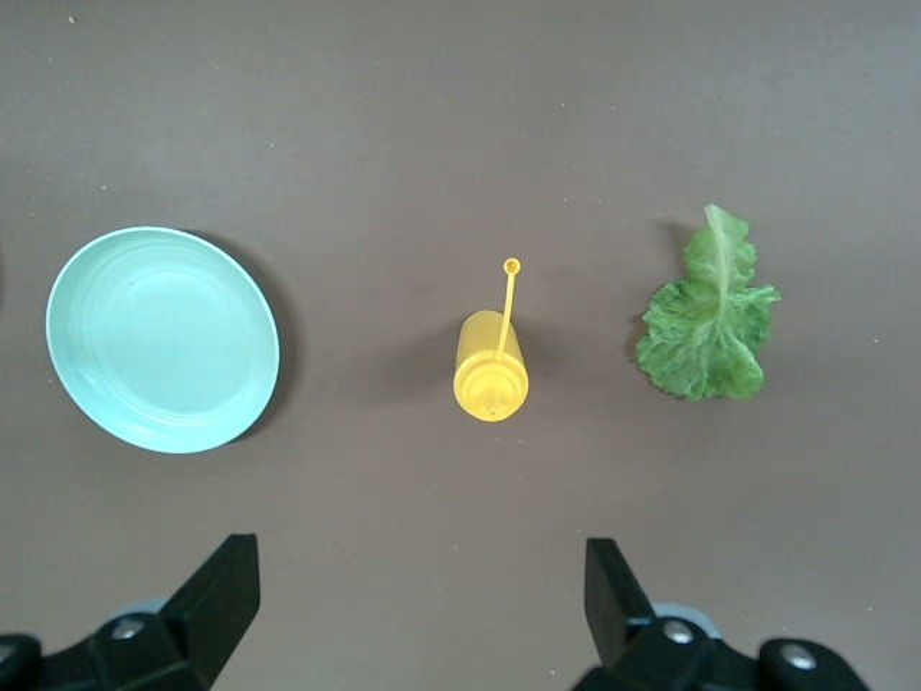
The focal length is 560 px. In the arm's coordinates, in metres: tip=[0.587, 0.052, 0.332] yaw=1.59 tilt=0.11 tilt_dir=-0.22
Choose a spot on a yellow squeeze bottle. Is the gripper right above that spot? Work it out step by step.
Yellow squeeze bottle: at (491, 375)
Going straight down, the gripper lands at: (452, 368)
Error right in the image ≈ 0.025 m
Error up in the image ≈ 0.004 m
Image right, in the arm's axes = (cos(yaw), sin(yaw)) = (cos(1.59), sin(1.59)) = (-0.019, 1.000)
Image up, in the arm's axes = (-sin(yaw), cos(yaw)) = (-1.000, -0.019)
Move = error right × image right + error up × image up = 0.025 × (-0.019, 1.000) + 0.004 × (-1.000, -0.019) = (-0.004, 0.025) m
New position = tip + move = (0.587, 0.052) + (-0.004, 0.025) = (0.583, 0.077) m
Length of the move = √((-0.004)² + 0.025²) = 0.025 m
Lined up (within 0.02 m)? 0.025 ≥ 0.02, so no
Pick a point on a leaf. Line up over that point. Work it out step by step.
Leaf: at (708, 323)
Going straight down, the gripper lands at: (452, 368)
Error right in the image ≈ 0.210 m
Error up in the image ≈ 0.012 m
Image right, in the arm's axes = (cos(yaw), sin(yaw)) = (cos(1.59), sin(1.59)) = (-0.019, 1.000)
Image up, in the arm's axes = (-sin(yaw), cos(yaw)) = (-1.000, -0.019)
Move = error right × image right + error up × image up = 0.210 × (-0.019, 1.000) + 0.012 × (-1.000, -0.019) = (-0.016, 0.210) m
New position = tip + move = (0.587, 0.052) + (-0.016, 0.210) = (0.571, 0.262) m
Length of the move = √((-0.016)² + 0.210²) = 0.211 m
Lined up before the move (within 0.02 m)? 0.211 ≥ 0.02, so no
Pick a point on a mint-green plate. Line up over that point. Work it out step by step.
Mint-green plate: at (161, 330)
Going straight down, the gripper lands at: (452, 368)
Error right in the image ≈ -0.260 m
Error up in the image ≈ 0.004 m
Image right, in the arm's axes = (cos(yaw), sin(yaw)) = (cos(1.59), sin(1.59)) = (-0.019, 1.000)
Image up, in the arm's axes = (-sin(yaw), cos(yaw)) = (-1.000, -0.019)
Move = error right × image right + error up × image up = -0.260 × (-0.019, 1.000) + 0.004 × (-1.000, -0.019) = (0.001, -0.260) m
New position = tip + move = (0.587, 0.052) + (0.001, -0.260) = (0.588, -0.208) m
Length of the move = √(0.001² + (-0.260)²) = 0.260 m
Lined up before the move (within 0.02 m)? 0.260 ≥ 0.02, so no
